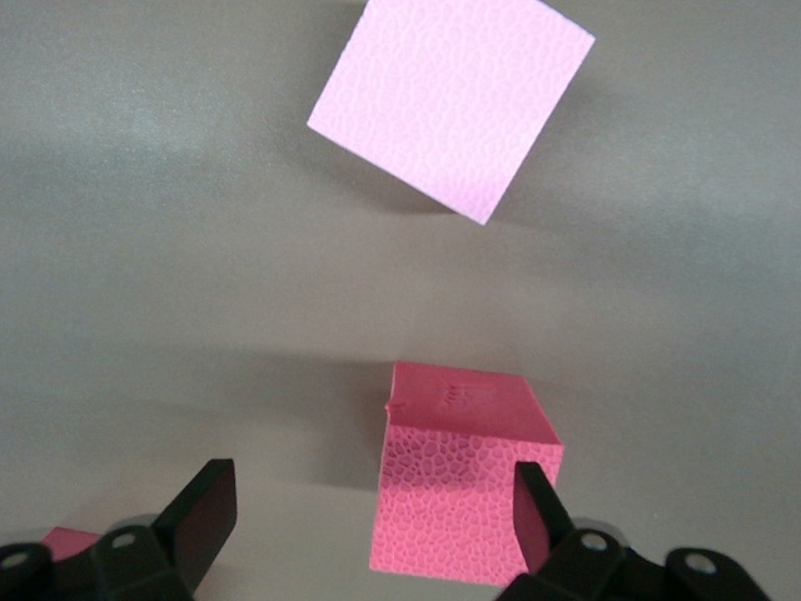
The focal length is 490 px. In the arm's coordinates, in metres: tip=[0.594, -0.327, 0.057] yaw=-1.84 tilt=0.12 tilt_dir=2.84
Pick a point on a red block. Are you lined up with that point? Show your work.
Red block: at (462, 495)
Where the gripper would land: (374, 484)
Error right in the image ~ 0.030 m
Error up in the image ~ -0.005 m
Image right, in the arm's axes = (cos(yaw), sin(yaw)) = (cos(-1.84), sin(-1.84)) = (-0.266, -0.964)
Image up, in the arm's axes = (-sin(yaw), cos(yaw)) = (0.964, -0.266)
Move = error right * image right + error up * image up = 0.030 * (-0.266, -0.964) + (-0.005) * (0.964, -0.266) = (-0.013, -0.028) m
Target = tip + move = (0.594, -0.327) + (-0.013, -0.028) = (0.581, -0.355) m
Length of the move = sqrt((-0.013)**2 + (-0.028)**2) = 0.031 m
Lined up (within 0.02 m)? 0.031 >= 0.02, so no
